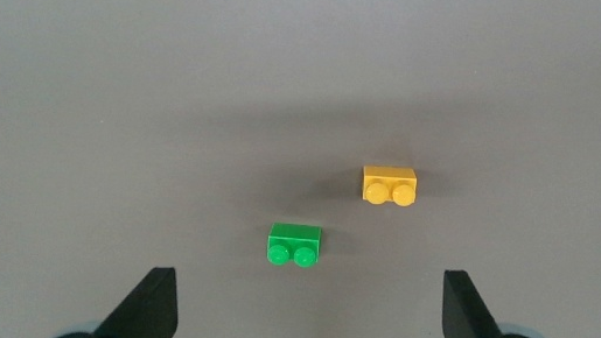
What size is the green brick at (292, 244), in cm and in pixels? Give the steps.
True span ≈ 6.1 cm
Endpoints: (269, 242), (319, 248)
Span in pixels = √((319 - 269)² + (248 - 242)²) = 50 px
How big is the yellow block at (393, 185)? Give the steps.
True span ≈ 6.1 cm
Endpoints: (363, 184), (415, 187)
Span in pixels = √((415 - 363)² + (187 - 184)²) = 52 px
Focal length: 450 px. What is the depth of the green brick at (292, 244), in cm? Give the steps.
Depth = focal length · true span / span in pixels = 450 · 6.1 / 50 = 54.9 cm
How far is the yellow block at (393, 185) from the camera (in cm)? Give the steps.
Depth = focal length · true span / span in pixels = 450 · 6.1 / 52 = 52.8 cm
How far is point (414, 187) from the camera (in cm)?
53.1
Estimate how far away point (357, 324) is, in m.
0.62
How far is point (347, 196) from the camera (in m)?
0.58
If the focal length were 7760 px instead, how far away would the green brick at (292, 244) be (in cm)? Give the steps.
Depth = focal length · true span / span in pixels = 7760 · 6.1 / 50 = 946.7 cm
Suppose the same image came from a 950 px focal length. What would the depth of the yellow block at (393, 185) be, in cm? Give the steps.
Depth = focal length · true span / span in pixels = 950 · 6.1 / 52 = 111.4 cm
